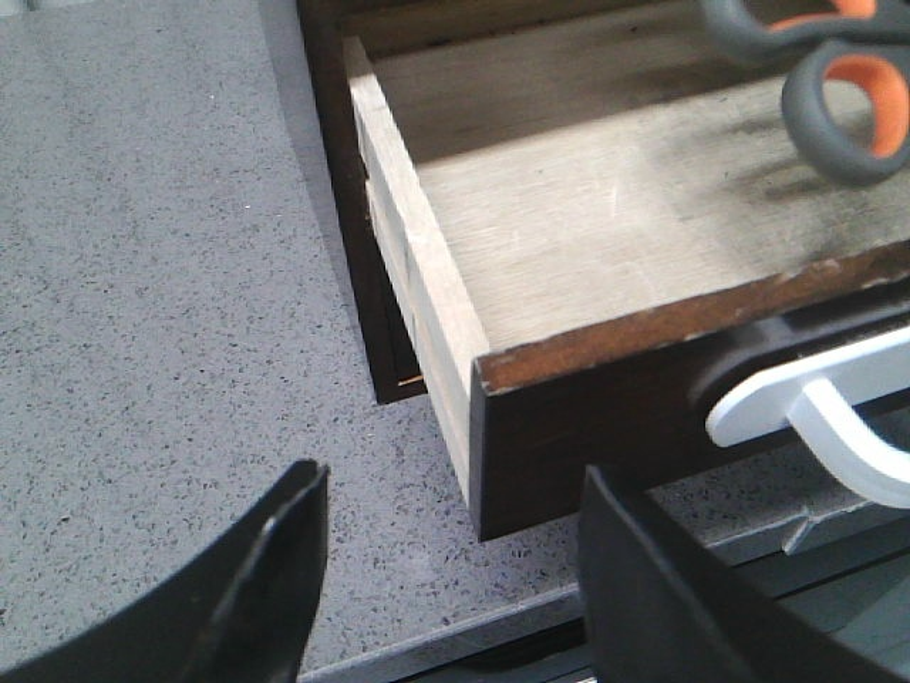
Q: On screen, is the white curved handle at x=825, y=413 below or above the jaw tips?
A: The white curved handle at x=825, y=413 appears above the jaw tips in the image.
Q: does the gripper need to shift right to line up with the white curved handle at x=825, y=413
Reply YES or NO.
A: YES
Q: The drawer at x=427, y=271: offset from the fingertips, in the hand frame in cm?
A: About 0.6 centimeters left, 1.9 centimeters up and 7.4 centimeters forward.
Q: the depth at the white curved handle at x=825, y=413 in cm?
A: Depth: 15.9 centimeters.
